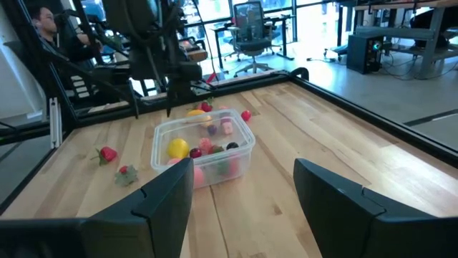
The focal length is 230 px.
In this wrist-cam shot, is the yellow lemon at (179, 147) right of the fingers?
No
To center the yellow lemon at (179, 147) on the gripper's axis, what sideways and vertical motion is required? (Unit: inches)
4.1 inches to the left and 5.1 inches down
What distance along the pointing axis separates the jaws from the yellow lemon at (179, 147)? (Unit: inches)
12.0 inches
